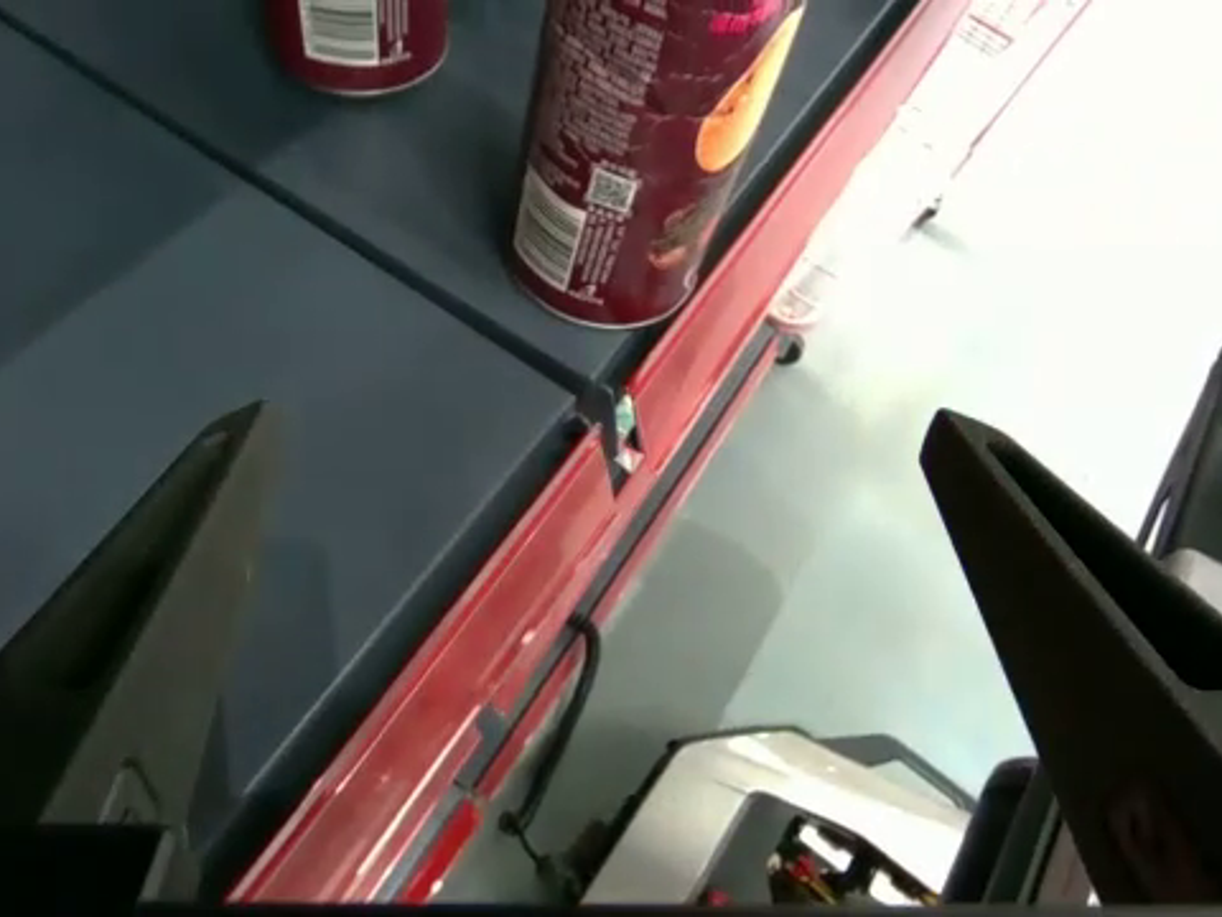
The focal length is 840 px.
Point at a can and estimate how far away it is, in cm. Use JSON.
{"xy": [660, 67], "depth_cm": 19.1}
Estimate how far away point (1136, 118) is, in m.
1.902
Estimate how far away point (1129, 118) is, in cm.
190.1
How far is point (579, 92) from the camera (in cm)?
20.5
